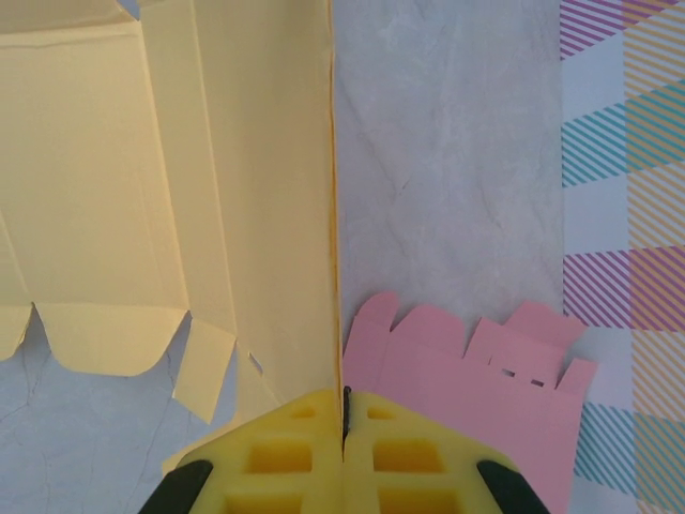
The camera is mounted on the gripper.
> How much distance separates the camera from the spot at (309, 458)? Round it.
approximately 7 centimetres
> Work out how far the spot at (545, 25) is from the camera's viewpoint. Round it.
approximately 55 centimetres
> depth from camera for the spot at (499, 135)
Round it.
approximately 49 centimetres
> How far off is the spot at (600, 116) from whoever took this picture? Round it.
approximately 51 centimetres
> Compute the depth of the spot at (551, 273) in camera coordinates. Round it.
approximately 52 centimetres
